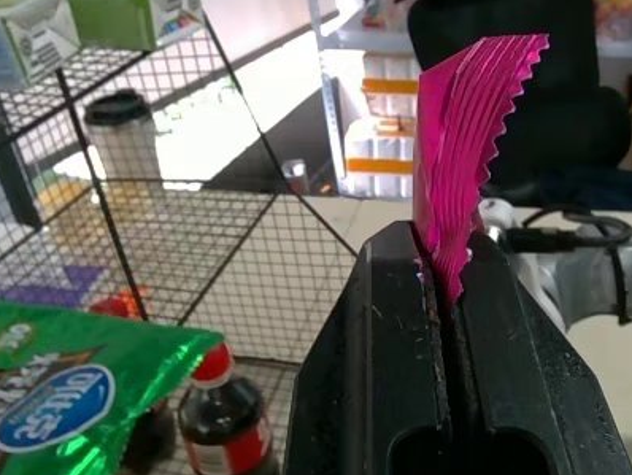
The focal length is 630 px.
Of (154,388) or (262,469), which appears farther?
(262,469)

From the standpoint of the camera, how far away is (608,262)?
0.37m

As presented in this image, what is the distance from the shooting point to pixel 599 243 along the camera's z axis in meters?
0.38

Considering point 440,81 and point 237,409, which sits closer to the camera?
point 440,81

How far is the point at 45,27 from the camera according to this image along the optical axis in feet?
1.15

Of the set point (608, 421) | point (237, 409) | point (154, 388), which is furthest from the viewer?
point (237, 409)

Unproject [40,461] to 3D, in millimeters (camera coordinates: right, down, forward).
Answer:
(-112, 91, 270)

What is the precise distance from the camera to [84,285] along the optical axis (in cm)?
62.5

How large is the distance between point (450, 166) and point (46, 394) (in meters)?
0.28

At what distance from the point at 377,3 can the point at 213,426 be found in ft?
4.89

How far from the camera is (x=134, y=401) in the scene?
296 millimetres

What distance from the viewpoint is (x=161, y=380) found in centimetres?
30.9

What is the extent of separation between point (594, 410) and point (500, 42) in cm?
4.7

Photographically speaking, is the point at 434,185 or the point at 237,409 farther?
the point at 237,409

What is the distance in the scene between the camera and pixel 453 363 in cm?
7.0

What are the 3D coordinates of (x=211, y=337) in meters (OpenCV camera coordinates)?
(-0.054, 0.052, 0.338)

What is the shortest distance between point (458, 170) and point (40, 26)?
333 millimetres

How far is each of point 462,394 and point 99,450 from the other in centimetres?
24.7

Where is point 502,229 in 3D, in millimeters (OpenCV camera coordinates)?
(117, -5, 386)

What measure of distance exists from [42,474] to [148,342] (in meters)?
0.08

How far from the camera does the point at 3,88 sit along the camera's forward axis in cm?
33.4

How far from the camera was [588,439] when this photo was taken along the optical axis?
0.06 meters

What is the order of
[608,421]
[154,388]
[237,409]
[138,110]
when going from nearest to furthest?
[608,421] < [154,388] < [237,409] < [138,110]
